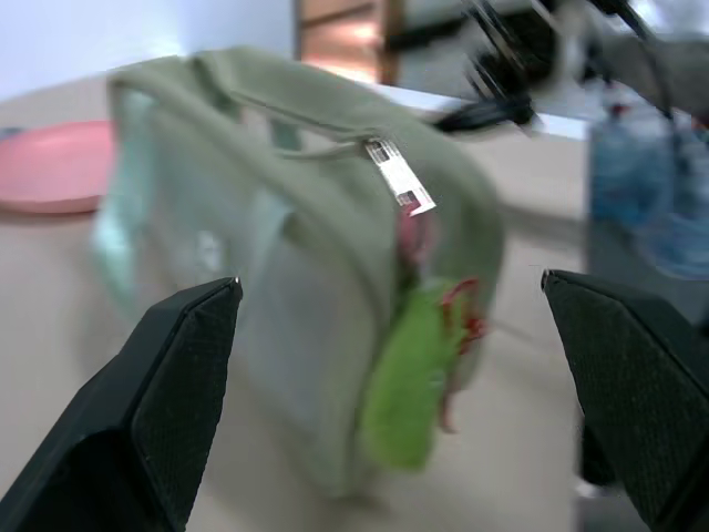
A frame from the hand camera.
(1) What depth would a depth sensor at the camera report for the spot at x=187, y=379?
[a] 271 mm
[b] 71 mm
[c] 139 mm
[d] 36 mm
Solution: b
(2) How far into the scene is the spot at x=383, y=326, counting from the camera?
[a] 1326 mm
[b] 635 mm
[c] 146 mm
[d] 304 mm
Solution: c
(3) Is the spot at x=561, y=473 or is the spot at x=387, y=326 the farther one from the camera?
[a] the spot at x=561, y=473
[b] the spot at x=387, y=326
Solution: a
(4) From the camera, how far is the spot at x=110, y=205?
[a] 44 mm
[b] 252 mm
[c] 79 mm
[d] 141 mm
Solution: b
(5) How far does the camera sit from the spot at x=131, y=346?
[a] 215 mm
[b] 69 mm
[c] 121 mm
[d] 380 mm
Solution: b
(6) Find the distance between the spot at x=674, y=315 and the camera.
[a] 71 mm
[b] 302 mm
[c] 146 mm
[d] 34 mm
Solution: a
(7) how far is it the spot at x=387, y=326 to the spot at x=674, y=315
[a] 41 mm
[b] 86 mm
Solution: b
